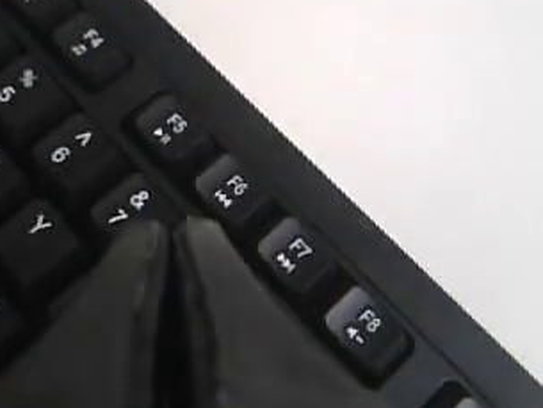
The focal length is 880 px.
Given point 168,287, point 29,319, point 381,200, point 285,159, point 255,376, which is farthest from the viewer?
point 381,200

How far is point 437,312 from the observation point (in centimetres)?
19.0

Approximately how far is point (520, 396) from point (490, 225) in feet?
0.166

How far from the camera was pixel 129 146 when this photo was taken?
18.9 cm

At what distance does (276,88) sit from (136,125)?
0.049m

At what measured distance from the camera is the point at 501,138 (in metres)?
0.237

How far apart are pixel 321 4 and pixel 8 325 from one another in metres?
0.121

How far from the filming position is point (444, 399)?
184 millimetres

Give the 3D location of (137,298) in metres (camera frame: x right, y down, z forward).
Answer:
(-0.014, 0.010, 0.093)

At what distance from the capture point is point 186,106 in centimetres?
19.4

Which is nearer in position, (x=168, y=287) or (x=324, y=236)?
(x=168, y=287)

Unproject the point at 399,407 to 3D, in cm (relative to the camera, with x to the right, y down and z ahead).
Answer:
(2.4, 3.8, 18.1)

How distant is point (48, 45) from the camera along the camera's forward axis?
0.628ft

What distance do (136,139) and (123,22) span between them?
30mm

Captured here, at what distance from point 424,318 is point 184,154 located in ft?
0.193

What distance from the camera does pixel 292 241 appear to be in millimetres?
185

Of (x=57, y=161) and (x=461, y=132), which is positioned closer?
(x=57, y=161)

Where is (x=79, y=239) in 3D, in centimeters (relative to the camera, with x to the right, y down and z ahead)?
(-3.9, 0.8, 17.9)

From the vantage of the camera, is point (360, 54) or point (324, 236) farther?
point (360, 54)

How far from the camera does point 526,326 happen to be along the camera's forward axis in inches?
8.61

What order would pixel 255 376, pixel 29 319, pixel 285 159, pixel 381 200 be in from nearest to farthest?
pixel 255 376 → pixel 29 319 → pixel 285 159 → pixel 381 200

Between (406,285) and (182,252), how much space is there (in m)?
0.094

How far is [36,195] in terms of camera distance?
183 mm
